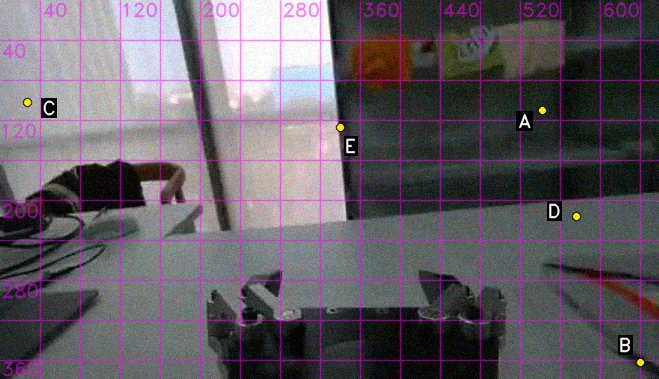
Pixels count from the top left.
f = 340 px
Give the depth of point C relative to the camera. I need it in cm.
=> 177
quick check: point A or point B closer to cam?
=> point B
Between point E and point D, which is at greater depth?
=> point E
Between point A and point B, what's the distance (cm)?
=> 142
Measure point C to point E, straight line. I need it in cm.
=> 167
